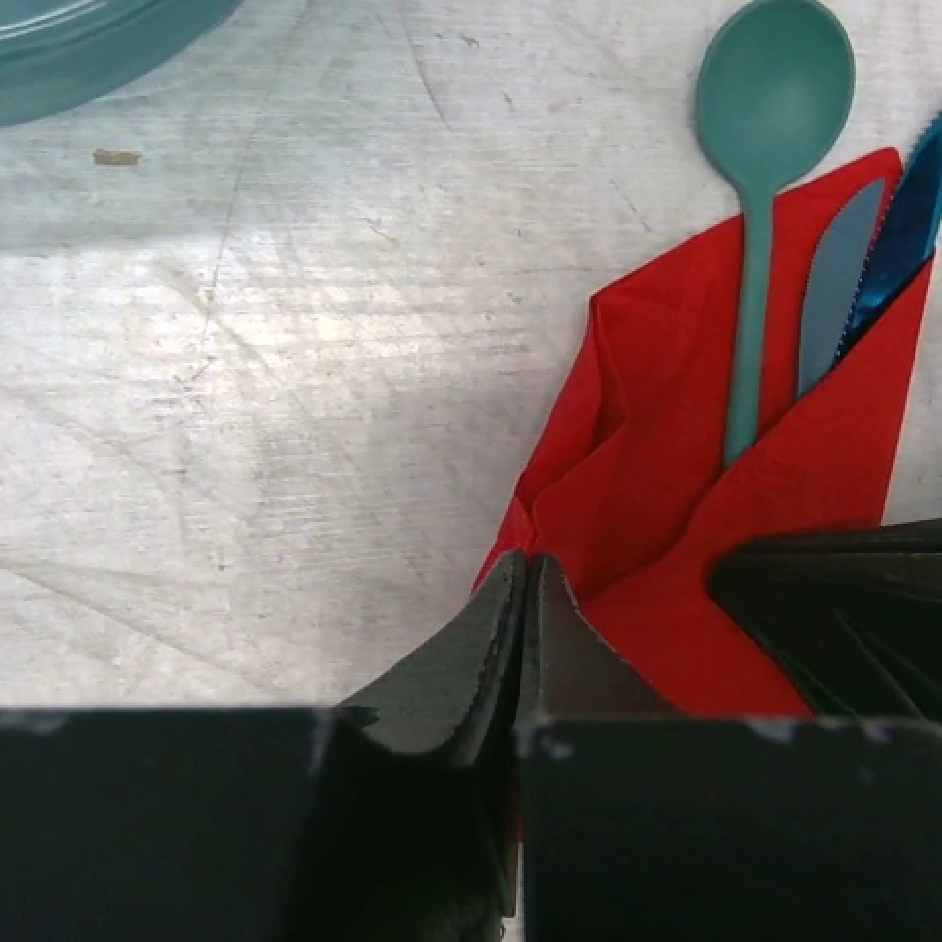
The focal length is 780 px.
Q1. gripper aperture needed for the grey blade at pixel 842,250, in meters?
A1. 0.013

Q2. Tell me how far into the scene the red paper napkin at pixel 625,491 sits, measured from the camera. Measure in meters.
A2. 0.209

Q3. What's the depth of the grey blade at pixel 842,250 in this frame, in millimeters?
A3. 213

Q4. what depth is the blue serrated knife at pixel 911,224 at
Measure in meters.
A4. 0.215

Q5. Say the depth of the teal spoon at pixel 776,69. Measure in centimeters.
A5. 19.9

